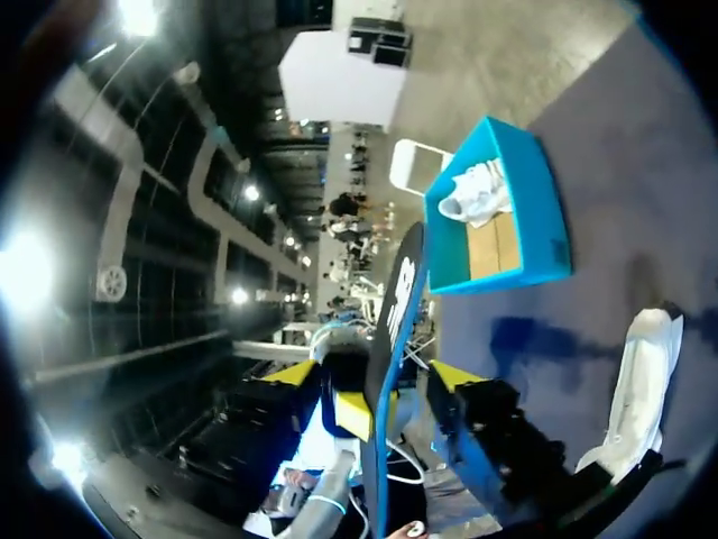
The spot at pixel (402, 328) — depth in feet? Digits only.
0.4

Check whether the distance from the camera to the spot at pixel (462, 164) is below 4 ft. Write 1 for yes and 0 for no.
1

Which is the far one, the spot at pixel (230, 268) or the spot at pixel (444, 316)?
spot at pixel (230, 268)

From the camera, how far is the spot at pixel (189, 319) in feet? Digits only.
13.8

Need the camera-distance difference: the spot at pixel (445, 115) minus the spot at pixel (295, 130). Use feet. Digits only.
-11.5

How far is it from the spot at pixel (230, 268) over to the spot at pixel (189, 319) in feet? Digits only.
6.4

